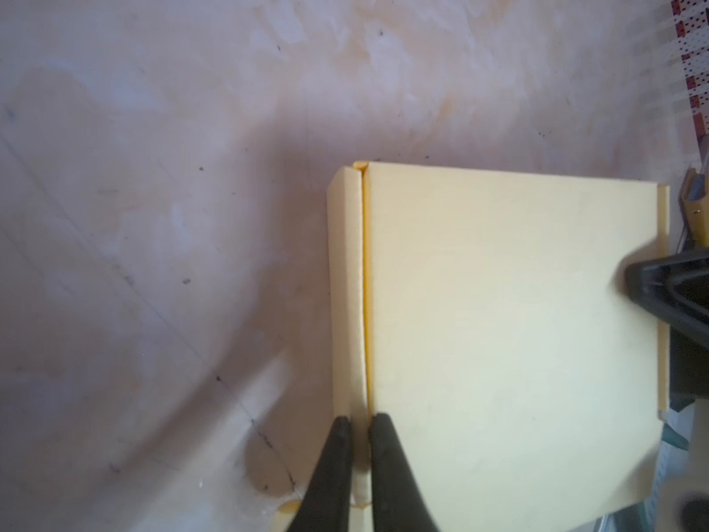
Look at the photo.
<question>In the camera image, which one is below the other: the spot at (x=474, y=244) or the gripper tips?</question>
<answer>The gripper tips.</answer>
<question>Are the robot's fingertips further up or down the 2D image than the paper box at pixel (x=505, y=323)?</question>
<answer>Down.</answer>
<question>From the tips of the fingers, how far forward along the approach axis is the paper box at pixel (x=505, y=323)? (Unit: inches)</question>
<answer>Approx. 1.3 in.</answer>
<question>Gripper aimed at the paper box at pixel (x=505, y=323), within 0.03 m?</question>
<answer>No</answer>
